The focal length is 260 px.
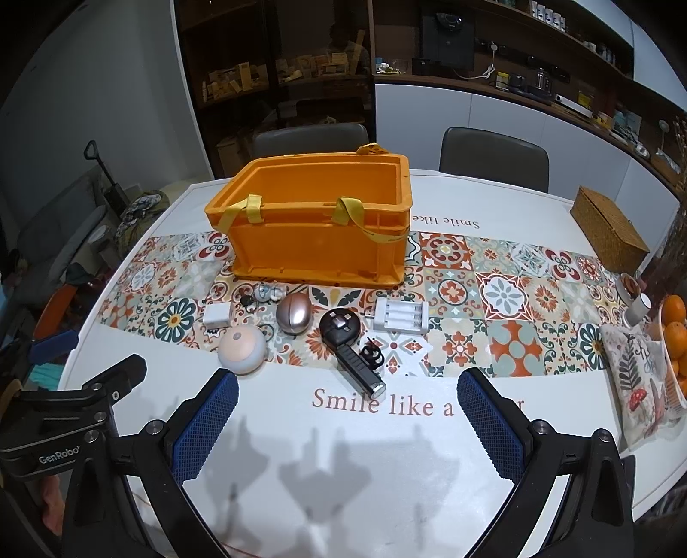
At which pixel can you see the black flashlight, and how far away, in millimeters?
[360, 374], 294 millimeters

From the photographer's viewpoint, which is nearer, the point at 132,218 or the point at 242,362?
the point at 242,362

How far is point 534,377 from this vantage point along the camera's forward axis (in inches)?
11.52

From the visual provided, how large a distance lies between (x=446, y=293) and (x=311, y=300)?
0.211 metres

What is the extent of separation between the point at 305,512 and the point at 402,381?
0.200 m

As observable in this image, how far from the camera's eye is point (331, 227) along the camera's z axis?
0.331 meters

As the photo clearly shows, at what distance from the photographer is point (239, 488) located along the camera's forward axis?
0.768ft

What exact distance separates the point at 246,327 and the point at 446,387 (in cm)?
27.4

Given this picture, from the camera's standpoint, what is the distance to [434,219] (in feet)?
1.718

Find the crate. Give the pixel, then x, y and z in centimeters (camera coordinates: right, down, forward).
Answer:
(318,241), at (-4.0, -7.6, 36.1)

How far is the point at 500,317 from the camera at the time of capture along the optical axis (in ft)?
1.179

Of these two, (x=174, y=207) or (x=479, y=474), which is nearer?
(x=479, y=474)

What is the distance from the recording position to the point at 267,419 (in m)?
0.292

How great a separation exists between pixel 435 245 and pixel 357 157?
21.5 cm

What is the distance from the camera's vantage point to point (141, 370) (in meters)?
0.125

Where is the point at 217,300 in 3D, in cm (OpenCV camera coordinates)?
(-22.3, 0.8, 41.7)

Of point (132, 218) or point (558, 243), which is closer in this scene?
point (558, 243)

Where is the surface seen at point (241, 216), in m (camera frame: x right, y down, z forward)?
(-0.144, -0.108, 0.330)

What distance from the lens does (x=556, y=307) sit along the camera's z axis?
360 millimetres
